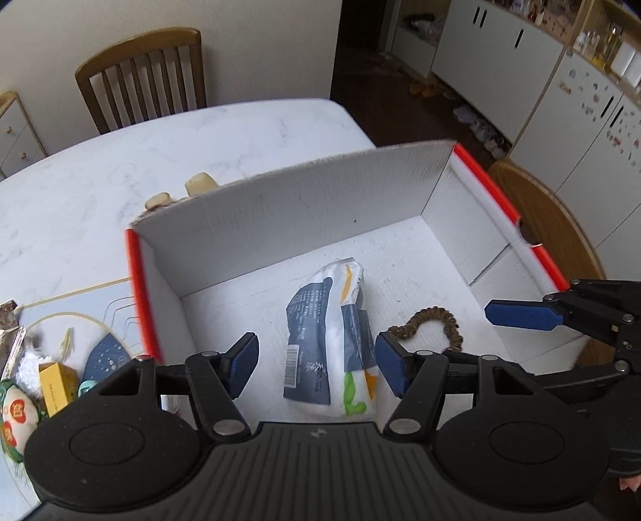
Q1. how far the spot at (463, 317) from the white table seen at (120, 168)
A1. around 468 mm

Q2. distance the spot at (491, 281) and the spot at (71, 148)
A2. around 651 mm

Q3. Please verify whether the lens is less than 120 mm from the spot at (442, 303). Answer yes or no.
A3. no

